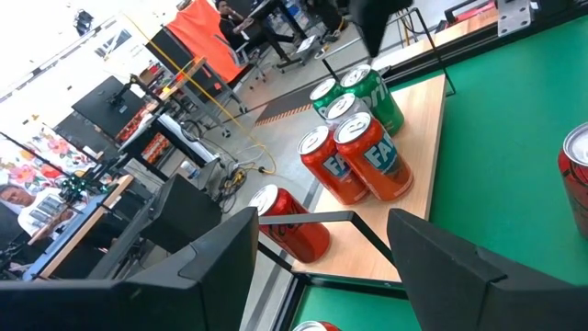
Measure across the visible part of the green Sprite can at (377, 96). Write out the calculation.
Actual size ≈ 12.5 cm
Opposite edges: (350, 71), (402, 121)
Apparent size = √((402 − 350)² + (121 − 71)²) = 72 px
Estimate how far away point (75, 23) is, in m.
4.148
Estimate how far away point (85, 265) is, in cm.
250.1
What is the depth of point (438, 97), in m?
0.512
